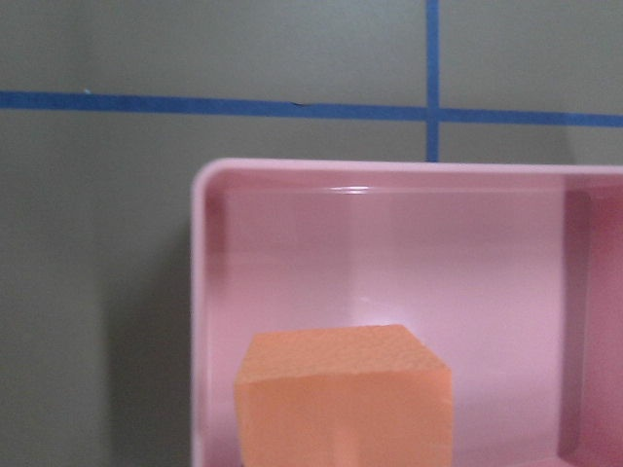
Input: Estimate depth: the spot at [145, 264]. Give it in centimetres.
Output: The camera is 28 centimetres from the spot at [145, 264].
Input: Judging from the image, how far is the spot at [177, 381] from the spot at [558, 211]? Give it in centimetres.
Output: Roughly 30 centimetres in a straight line.
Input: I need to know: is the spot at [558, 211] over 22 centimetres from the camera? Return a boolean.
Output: true
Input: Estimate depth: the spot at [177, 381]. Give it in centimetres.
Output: That's 29 centimetres.
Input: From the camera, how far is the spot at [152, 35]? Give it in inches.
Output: Somewhere near 11 inches.
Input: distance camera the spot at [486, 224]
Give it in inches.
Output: 13 inches.
